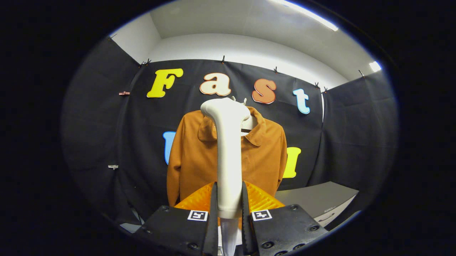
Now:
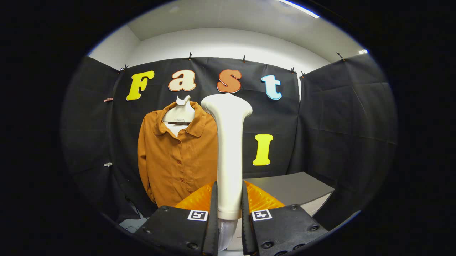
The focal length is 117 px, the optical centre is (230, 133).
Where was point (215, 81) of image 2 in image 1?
[250, 89]
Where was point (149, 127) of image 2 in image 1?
[192, 130]
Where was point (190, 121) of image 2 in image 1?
[250, 128]
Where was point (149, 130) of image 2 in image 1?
[191, 134]
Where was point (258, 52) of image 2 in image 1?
[286, 65]
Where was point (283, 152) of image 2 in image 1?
[307, 165]
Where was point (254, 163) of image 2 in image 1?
[282, 176]
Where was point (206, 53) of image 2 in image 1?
[238, 59]
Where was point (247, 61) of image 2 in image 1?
[279, 72]
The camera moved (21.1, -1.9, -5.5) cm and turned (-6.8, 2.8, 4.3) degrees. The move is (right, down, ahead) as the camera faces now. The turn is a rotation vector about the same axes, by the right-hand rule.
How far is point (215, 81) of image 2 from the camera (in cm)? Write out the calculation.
In image 1: (250, 89)
Lens distortion: too large to triangulate
Depth by eye ≈ 87.7 cm
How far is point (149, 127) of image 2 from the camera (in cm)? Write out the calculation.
In image 1: (192, 130)
Lens distortion: too large to triangulate
Depth by eye ≈ 43.8 cm
